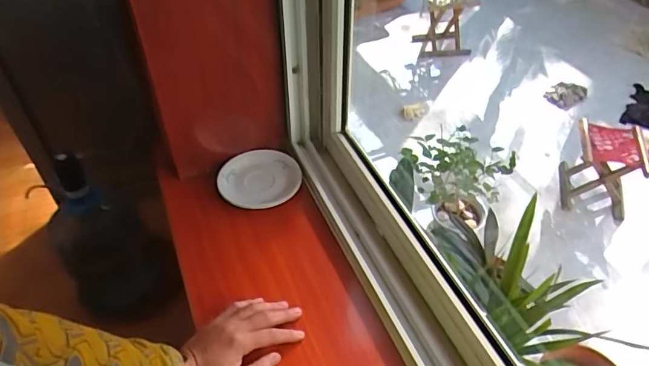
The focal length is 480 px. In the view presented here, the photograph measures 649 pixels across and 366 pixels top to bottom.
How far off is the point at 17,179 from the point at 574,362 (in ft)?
6.468

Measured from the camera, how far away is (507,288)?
0.985 metres

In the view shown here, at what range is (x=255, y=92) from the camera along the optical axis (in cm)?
126.2

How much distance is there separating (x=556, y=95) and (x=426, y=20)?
0.825 metres

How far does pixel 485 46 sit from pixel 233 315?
2.538 meters

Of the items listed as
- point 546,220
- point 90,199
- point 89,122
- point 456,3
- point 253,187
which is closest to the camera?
point 253,187

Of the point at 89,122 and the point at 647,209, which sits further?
the point at 647,209

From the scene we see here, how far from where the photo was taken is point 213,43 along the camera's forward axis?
1.137 metres

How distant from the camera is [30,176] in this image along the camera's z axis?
1.896 meters

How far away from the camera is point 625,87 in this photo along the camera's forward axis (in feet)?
8.217

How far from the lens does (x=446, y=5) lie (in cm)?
261.1

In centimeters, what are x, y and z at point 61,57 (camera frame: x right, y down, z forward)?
(-72.7, -34.7, 133.6)

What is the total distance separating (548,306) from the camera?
888mm

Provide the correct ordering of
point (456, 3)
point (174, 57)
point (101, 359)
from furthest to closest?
point (456, 3)
point (174, 57)
point (101, 359)

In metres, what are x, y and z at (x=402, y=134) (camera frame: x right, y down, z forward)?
(0.375, -0.232, 2.327)

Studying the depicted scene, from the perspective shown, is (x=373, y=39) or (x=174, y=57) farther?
(x=373, y=39)

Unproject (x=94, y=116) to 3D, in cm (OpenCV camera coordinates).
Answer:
(-70.4, -20.3, 147.6)

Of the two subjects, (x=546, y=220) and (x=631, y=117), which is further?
(x=631, y=117)

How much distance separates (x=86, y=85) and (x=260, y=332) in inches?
42.88

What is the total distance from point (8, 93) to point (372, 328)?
1438mm

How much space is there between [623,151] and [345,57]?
1.367 metres

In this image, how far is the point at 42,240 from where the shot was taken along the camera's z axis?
58.55 inches

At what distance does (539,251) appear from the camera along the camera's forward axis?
184.1 cm
